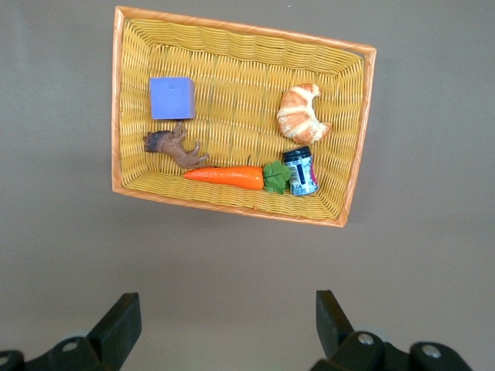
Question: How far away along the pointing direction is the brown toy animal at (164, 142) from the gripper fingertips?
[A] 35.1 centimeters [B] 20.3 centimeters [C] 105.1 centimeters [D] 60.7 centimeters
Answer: [A] 35.1 centimeters

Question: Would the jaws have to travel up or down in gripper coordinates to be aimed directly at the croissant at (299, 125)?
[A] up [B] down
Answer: [A] up

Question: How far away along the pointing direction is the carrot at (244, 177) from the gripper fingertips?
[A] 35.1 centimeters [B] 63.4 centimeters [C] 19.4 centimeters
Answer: [A] 35.1 centimeters

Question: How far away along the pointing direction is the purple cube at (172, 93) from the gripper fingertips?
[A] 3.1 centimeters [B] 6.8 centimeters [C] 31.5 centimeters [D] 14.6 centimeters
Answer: [C] 31.5 centimeters

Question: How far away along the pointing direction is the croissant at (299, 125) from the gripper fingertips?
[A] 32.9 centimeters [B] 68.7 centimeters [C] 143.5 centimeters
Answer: [A] 32.9 centimeters

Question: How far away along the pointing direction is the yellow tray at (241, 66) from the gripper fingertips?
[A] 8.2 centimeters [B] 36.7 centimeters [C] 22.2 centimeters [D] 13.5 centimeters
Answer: [B] 36.7 centimeters

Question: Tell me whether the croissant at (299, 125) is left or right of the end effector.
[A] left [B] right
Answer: [B] right

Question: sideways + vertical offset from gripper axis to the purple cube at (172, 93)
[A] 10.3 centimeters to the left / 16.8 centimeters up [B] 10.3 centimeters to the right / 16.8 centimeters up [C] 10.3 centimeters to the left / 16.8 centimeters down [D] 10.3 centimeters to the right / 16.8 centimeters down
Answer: [A] 10.3 centimeters to the left / 16.8 centimeters up

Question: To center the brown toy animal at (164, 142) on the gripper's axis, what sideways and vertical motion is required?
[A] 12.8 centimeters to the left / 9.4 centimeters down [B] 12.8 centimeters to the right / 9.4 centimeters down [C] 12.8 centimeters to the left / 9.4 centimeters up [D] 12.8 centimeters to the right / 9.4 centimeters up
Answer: [C] 12.8 centimeters to the left / 9.4 centimeters up

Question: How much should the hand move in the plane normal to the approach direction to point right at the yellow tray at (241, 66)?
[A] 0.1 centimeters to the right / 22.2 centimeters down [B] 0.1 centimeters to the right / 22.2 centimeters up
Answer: [B] 0.1 centimeters to the right / 22.2 centimeters up

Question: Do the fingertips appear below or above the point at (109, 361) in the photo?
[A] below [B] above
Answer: [B] above

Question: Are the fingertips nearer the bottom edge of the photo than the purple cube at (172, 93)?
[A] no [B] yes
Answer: [B] yes

